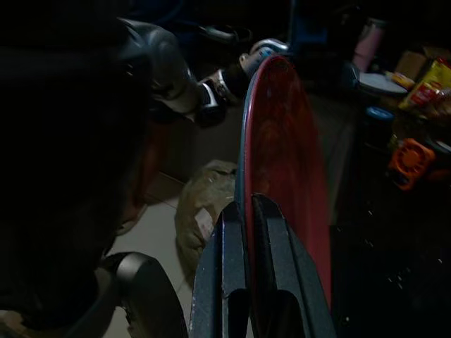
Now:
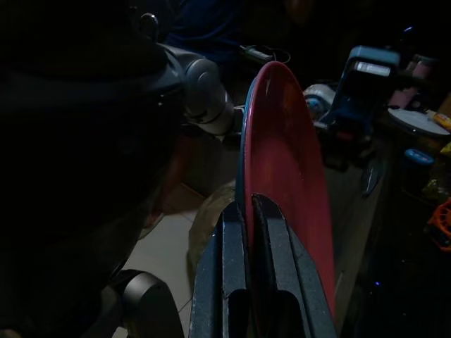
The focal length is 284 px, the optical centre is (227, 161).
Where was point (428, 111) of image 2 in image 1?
[386, 72]
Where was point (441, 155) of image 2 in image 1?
[399, 110]
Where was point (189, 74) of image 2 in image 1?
[150, 44]
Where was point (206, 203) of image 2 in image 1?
[187, 187]
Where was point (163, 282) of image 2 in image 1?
[153, 258]
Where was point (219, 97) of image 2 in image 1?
[181, 70]
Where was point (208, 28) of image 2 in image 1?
[165, 11]
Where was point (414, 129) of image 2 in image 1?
[374, 89]
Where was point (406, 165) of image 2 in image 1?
[368, 122]
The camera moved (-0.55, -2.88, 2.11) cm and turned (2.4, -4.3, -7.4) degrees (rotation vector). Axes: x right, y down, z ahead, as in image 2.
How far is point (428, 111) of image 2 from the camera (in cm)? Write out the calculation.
In image 1: (386, 72)
Lens distortion: small
Without the rotation = (386, 72) rotated by (-2.4, 4.3, 7.4) degrees = (423, 104)
Disparity in y = 104 - 111 = -7 px, too small to triangulate
Depth by eye ~ 96.8 cm
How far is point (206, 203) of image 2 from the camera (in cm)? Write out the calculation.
In image 1: (187, 187)
Lens distortion: small
Without the rotation = (187, 187) rotated by (-2.4, 4.3, 7.4) degrees = (205, 195)
Disparity in y = 195 - 203 = -8 px, too small to triangulate
Depth by eye ~ 101.8 cm
